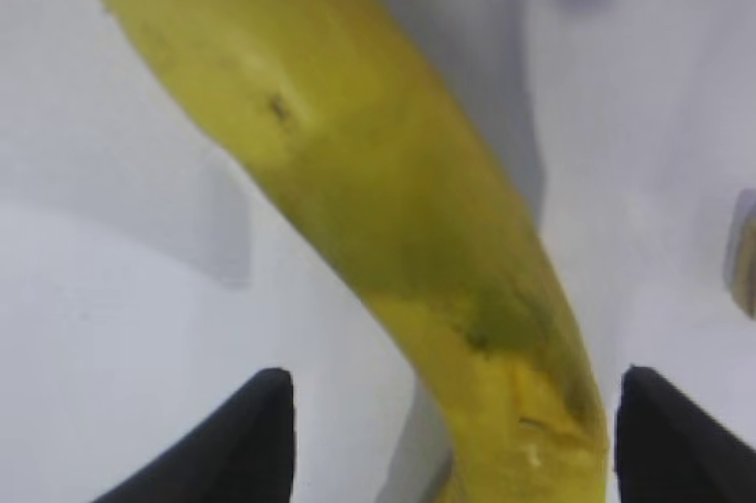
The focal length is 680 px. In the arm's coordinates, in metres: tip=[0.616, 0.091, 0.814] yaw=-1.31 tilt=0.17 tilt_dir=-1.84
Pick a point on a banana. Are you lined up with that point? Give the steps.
Banana: pixel (255, 22)
Spot straight below the gripper: (459, 416)
Gap right in the picture ~ -0.028 m
Gap up in the picture ~ 0.066 m
Picture right, in the arm's axes = (cos(yaw), sin(yaw)) = (cos(-1.31), sin(-1.31)) = (0.258, -0.966)
Picture up, in the arm's axes = (-sin(yaw), cos(yaw)) = (0.966, 0.258)
Move = gap right * picture right + gap up * picture up = -0.028 * (0.258, -0.966) + 0.066 * (0.966, 0.258) = (0.057, 0.044) m
Goal = tip + move = (0.616, 0.091) + (0.057, 0.044) = (0.673, 0.135) m
Distance to move = sqrt(0.057**2 + 0.044**2) = 0.072 m
Lined up (within 0.02 m)? 0.072 >= 0.02, so no
